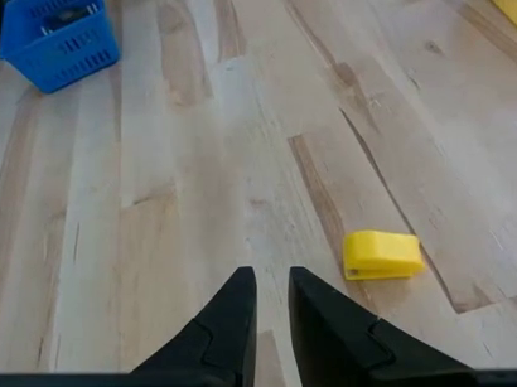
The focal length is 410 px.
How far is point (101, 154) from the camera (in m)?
0.35
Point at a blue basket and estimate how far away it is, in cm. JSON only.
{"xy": [59, 57], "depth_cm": 40.8}
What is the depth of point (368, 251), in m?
0.20
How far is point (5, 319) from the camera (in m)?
0.27
